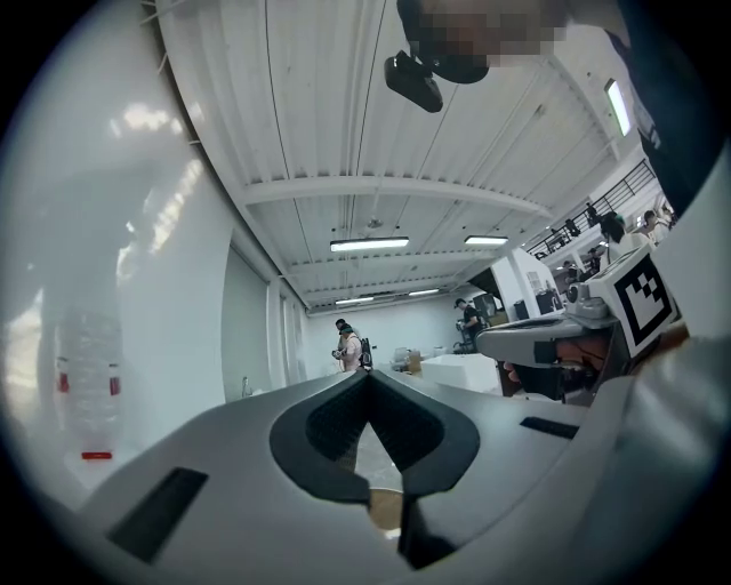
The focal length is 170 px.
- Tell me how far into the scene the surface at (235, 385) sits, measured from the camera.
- 145.6 centimeters
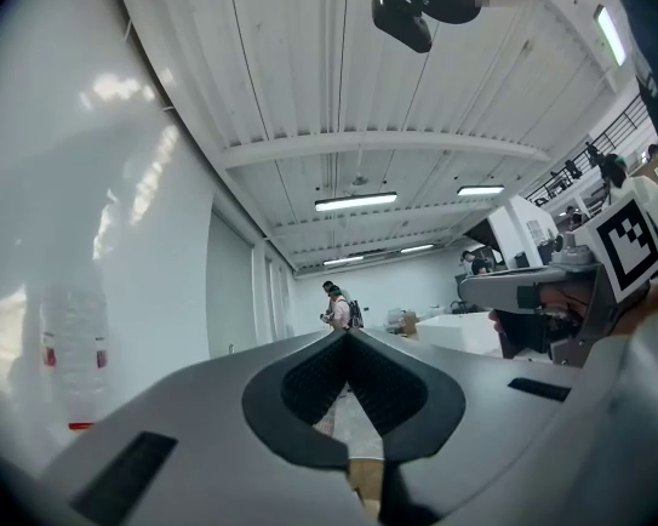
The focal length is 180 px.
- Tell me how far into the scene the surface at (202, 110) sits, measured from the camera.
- 111.1 centimeters
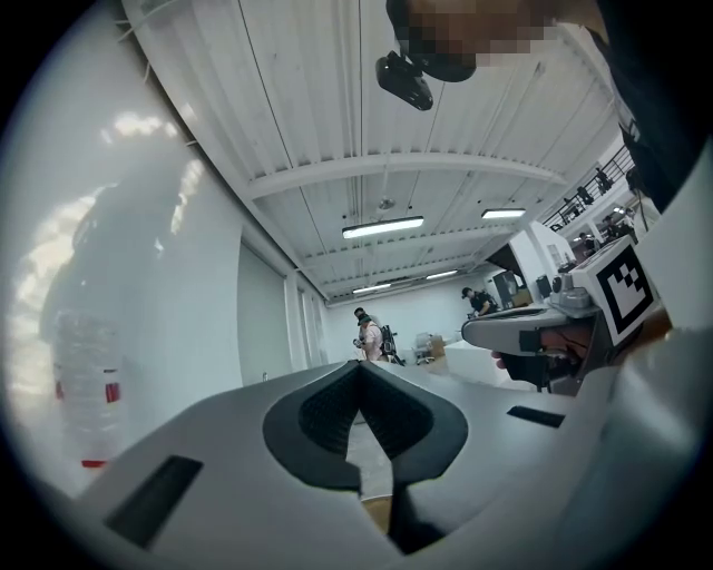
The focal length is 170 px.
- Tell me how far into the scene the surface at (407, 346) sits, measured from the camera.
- 475.6 centimeters
